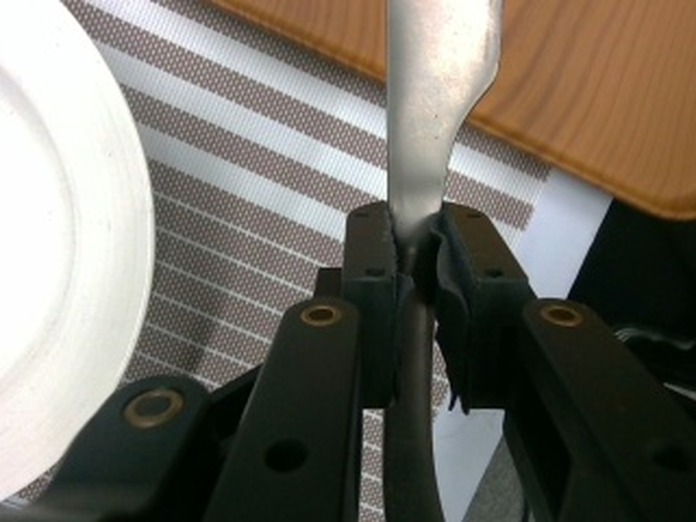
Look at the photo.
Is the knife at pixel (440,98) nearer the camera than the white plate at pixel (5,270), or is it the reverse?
Should be the knife.
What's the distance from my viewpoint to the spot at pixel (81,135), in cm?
Its depth is about 16.7 cm.
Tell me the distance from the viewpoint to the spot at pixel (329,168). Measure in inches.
It's about 7.7 in away.
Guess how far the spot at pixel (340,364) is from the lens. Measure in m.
0.065 m, roughly.
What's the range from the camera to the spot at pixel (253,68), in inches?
Around 7.6 in.
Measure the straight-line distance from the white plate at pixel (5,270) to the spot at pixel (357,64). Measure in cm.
Around 15.8 cm, point to point.
